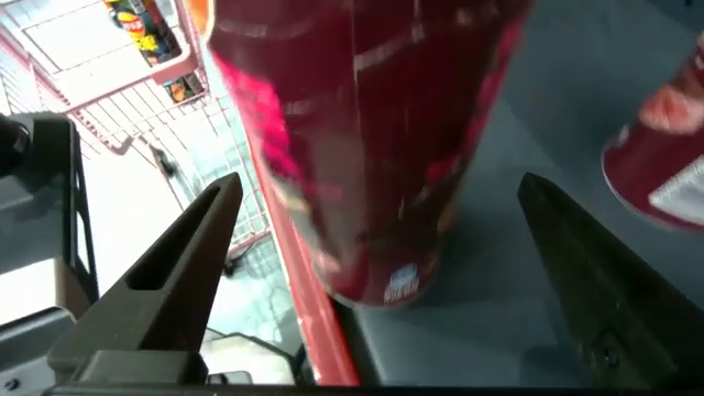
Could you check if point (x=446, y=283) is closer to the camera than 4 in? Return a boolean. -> false
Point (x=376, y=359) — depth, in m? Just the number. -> 0.151
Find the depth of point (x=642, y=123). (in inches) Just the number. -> 6.6
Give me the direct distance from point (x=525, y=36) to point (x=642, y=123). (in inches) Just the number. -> 4.7
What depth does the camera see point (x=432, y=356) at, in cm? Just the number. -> 15.0
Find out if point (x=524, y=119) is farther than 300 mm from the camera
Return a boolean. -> false
